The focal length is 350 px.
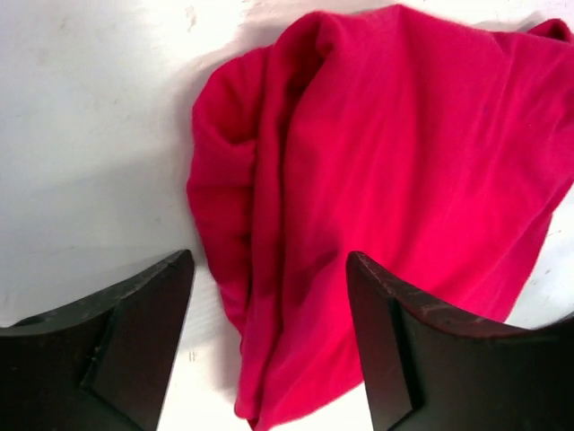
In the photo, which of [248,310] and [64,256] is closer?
[64,256]

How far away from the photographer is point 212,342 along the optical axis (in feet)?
0.595

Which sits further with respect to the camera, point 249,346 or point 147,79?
point 249,346

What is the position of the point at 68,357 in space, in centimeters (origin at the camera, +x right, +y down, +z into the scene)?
(-3.9, 2.5, 6.4)

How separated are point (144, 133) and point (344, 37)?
7.3cm

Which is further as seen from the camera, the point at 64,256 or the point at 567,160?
the point at 567,160

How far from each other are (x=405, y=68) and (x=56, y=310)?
0.141 meters

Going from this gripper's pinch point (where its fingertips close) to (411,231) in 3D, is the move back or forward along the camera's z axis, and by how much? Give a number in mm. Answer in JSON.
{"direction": "forward", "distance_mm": 22}

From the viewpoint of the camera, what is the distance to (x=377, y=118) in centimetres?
13.7

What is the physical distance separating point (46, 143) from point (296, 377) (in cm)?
14.5

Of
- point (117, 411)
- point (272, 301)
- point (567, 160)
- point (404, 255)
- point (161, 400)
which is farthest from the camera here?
point (567, 160)

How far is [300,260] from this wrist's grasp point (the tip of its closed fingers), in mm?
15

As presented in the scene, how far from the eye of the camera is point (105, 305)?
86 mm

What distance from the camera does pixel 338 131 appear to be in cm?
12.8

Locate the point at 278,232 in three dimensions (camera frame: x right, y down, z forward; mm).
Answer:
(-1, 5, 140)

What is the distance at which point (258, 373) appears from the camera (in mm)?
167

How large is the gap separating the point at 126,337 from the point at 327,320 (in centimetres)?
9.9

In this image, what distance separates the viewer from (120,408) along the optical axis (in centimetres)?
8.4

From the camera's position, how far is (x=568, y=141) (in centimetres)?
19.5

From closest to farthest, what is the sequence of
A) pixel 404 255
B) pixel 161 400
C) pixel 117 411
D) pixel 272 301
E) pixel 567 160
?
pixel 117 411 < pixel 161 400 < pixel 272 301 < pixel 404 255 < pixel 567 160

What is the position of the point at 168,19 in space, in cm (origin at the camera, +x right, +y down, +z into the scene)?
(-3.5, -6.3, 11.0)

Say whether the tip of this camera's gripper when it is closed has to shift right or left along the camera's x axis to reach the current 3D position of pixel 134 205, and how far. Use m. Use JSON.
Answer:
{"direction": "left", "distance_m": 0.049}

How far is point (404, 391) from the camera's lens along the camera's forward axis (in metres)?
0.077

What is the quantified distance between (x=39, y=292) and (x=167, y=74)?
0.306 ft

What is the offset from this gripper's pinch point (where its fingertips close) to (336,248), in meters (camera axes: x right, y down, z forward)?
(0.030, -0.004, 0.003)

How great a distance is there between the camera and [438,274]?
0.658 feet

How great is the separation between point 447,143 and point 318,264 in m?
0.080
